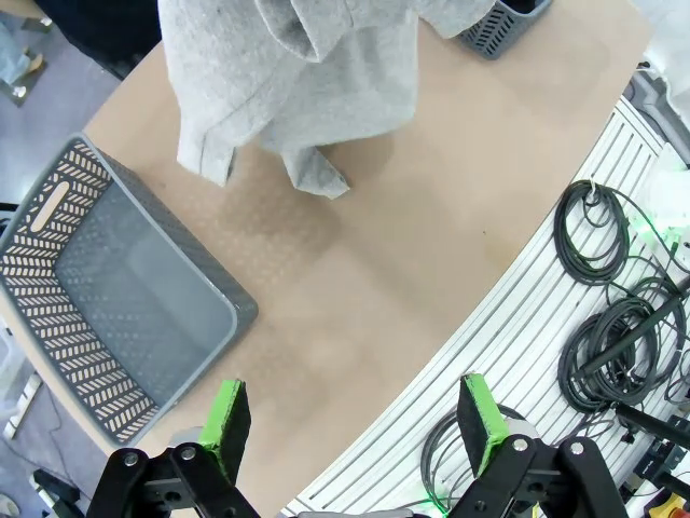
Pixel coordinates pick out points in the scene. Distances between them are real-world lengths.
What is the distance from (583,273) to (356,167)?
43.7 centimetres

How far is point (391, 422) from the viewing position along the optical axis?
59.6 cm

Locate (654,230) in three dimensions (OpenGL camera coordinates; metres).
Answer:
(0.562, 0.054, -0.539)

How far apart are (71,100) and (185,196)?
1.592 meters

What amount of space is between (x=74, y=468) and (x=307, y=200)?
6.010 ft

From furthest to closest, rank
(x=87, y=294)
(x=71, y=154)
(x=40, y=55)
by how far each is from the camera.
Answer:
1. (x=40, y=55)
2. (x=87, y=294)
3. (x=71, y=154)

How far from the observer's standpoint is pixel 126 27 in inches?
21.14

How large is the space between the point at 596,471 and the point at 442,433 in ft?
1.854

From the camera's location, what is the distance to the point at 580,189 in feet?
1.932

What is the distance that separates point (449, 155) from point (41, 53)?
2.281 metres

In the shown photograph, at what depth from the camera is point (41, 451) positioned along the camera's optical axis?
4.374 ft

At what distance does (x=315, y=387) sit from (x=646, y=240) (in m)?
0.663

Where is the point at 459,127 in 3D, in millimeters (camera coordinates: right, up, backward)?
(151, 172, -471)

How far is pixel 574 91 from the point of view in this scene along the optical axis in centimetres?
47.0

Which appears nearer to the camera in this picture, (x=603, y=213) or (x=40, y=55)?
(x=603, y=213)

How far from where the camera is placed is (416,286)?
1.518ft

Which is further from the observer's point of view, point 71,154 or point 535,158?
point 535,158

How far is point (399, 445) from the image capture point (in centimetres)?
59.3

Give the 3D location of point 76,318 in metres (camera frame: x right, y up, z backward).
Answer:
(-0.370, -0.081, -0.445)

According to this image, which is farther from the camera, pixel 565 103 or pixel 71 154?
pixel 565 103

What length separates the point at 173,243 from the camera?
34.2cm

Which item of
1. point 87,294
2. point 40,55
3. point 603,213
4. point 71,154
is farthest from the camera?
point 40,55

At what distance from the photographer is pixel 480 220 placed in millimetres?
465
